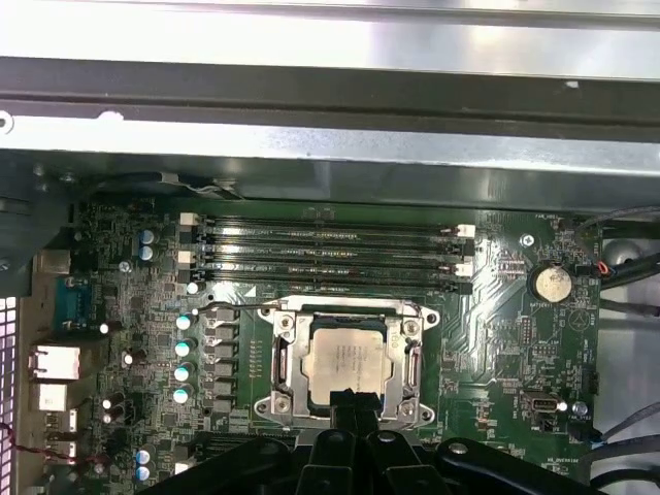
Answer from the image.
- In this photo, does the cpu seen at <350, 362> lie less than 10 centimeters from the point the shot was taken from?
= no
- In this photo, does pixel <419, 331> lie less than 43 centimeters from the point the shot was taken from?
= yes
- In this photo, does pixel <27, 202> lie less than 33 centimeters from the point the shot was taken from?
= yes
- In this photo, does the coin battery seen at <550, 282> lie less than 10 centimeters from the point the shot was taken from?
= no
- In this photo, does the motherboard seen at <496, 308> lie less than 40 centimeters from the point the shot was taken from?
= yes
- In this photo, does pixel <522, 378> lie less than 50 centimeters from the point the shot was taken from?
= yes
